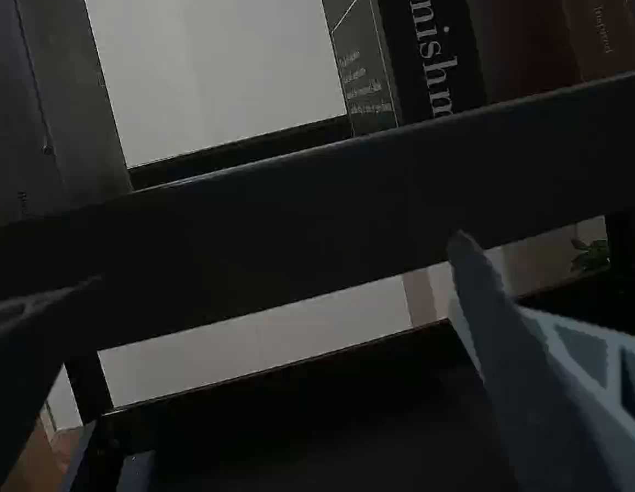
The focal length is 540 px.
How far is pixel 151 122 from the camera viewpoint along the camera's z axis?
1.729 meters

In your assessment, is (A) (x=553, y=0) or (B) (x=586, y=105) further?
(A) (x=553, y=0)

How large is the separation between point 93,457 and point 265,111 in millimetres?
1254

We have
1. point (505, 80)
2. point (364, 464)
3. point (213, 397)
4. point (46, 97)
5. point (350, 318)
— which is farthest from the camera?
point (350, 318)

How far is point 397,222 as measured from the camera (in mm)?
222

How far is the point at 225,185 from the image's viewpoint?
20.2 cm

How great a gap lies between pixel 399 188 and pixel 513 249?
1.955 m

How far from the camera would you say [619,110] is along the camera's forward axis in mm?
230

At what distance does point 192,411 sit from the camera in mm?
616

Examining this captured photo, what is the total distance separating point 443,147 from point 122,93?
1698 millimetres

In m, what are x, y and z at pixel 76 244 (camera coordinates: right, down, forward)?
(-0.092, 0.002, 0.197)

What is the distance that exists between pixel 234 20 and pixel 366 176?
4.938 ft

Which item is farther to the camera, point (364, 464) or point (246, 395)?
point (246, 395)

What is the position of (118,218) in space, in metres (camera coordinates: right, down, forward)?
(-0.075, -0.009, 0.198)

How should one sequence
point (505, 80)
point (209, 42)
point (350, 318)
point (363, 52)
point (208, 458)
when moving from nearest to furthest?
1. point (363, 52)
2. point (505, 80)
3. point (208, 458)
4. point (209, 42)
5. point (350, 318)

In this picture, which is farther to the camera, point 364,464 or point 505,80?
point 364,464

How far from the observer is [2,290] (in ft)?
0.645

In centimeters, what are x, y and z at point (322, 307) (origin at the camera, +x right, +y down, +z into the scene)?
(1.9, 21.0, 181.2)

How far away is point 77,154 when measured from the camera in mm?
281

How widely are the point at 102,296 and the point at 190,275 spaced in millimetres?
35

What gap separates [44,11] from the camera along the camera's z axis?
264mm

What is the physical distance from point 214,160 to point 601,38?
0.379 meters

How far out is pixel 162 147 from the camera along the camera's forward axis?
1.753 m
